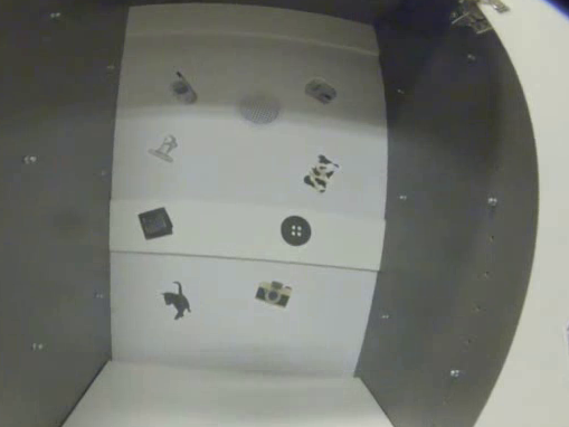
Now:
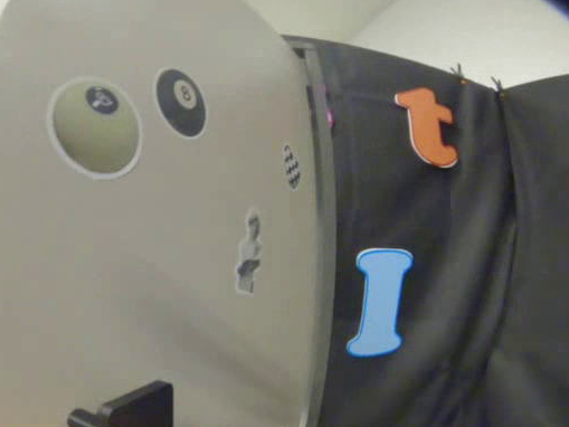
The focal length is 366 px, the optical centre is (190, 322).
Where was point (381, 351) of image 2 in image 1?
hidden
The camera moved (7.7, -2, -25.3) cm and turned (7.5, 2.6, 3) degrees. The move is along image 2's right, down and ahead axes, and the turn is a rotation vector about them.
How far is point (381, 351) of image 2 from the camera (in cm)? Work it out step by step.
Same point in image 1: hidden, so can't triangulate
Estimated depth ≈ 85.3 cm
